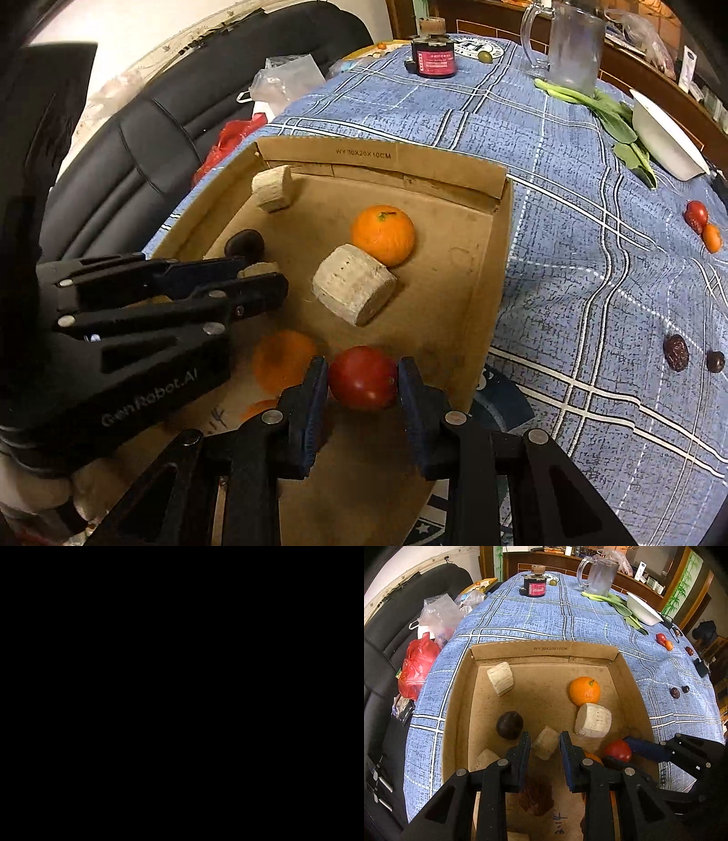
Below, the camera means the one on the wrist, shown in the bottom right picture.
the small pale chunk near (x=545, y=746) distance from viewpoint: 11.4 cm
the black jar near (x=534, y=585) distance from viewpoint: 25.7 cm
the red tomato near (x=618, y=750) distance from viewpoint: 11.8 cm
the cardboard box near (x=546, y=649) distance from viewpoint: 16.6 cm
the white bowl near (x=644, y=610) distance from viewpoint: 26.4 cm
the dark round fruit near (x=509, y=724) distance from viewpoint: 12.2 cm
